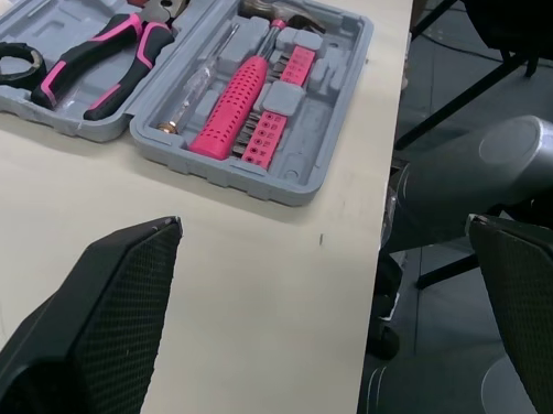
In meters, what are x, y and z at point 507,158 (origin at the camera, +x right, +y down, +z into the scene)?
(0.204, -0.043, 0.368)

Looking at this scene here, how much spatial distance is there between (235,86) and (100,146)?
9.2cm

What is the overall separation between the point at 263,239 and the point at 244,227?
0.01m

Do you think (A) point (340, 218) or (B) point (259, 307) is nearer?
(B) point (259, 307)

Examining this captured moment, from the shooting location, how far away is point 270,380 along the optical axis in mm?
199

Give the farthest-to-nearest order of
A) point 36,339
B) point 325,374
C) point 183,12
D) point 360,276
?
point 183,12 → point 360,276 → point 325,374 → point 36,339

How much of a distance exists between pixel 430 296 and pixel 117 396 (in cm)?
103.0

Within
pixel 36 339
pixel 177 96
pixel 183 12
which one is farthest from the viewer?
pixel 183 12

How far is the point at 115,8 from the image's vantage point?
322 mm

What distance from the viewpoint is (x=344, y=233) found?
0.806 ft

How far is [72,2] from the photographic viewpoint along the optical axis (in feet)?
1.06

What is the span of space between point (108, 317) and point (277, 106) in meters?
0.23

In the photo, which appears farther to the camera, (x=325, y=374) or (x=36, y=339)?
(x=325, y=374)

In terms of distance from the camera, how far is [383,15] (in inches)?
15.05

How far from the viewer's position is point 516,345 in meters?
0.08

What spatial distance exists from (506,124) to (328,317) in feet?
0.93

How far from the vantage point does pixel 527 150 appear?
0.35 metres

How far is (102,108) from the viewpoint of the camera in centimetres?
25.9

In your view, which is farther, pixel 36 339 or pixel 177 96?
pixel 177 96

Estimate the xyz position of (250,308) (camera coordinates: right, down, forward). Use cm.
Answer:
(-1.3, 5.0, 21.6)

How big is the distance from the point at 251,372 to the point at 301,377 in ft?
0.08

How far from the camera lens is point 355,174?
272mm

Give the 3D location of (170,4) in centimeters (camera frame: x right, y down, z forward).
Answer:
(-8.3, -15.9, 33.3)
